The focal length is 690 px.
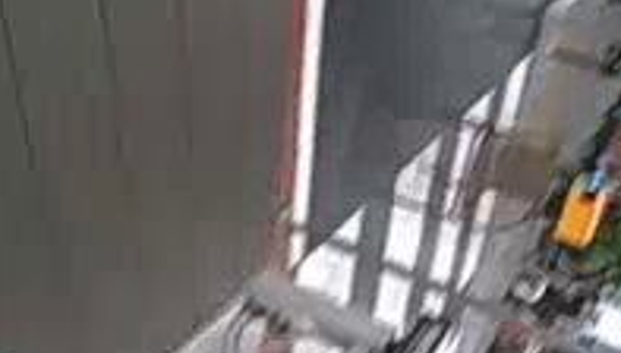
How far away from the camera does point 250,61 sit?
2.463 ft

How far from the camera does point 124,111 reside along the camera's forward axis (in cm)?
62.0

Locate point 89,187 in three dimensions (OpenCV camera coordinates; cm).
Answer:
(-18.6, 1.0, 61.9)

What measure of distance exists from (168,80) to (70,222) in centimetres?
15.2

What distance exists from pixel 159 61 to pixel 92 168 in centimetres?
11.0

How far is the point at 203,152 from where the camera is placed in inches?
28.91

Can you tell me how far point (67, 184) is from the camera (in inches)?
23.54

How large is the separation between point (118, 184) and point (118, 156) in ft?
0.093

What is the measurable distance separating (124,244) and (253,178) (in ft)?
0.655

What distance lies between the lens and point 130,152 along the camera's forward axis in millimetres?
645

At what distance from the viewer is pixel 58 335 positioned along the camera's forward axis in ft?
2.124

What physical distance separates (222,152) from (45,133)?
0.230m

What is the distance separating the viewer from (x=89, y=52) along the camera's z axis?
568 mm

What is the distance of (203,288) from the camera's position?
82.7 centimetres

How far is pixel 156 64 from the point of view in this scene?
632 millimetres

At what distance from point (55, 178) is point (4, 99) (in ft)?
0.277

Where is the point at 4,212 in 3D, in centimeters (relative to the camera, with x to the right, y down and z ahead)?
(-22.8, 2.8, 55.4)

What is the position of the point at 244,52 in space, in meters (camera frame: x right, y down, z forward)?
(-0.065, -0.129, 0.734)
